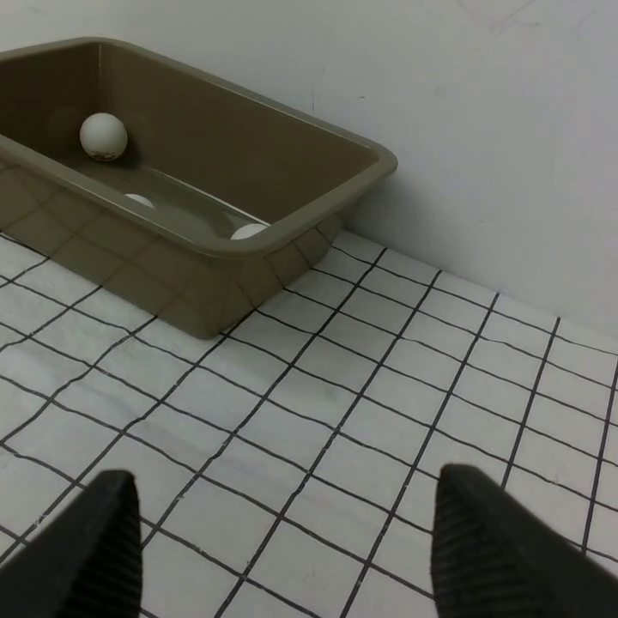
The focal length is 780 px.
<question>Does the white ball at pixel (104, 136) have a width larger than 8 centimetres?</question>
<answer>no</answer>
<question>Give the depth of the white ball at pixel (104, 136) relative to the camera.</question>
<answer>about 65.8 centimetres</answer>
